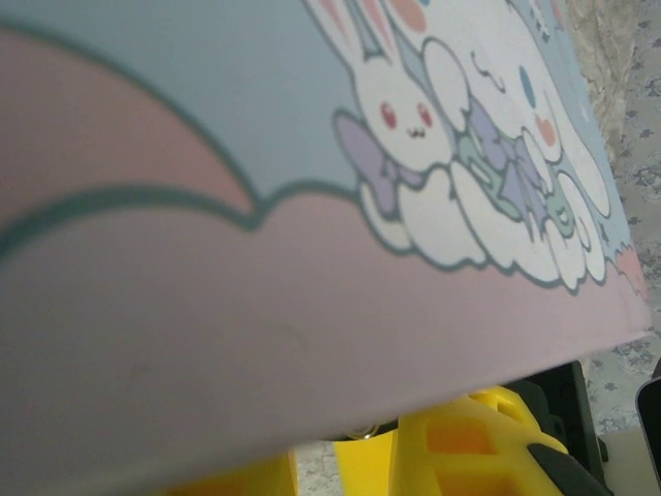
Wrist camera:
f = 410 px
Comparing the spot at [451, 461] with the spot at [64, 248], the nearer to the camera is the spot at [64, 248].
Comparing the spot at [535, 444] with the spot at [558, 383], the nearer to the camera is the spot at [535, 444].
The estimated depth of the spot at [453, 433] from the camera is 6.7 centimetres.
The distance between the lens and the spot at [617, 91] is 45.8 centimetres.
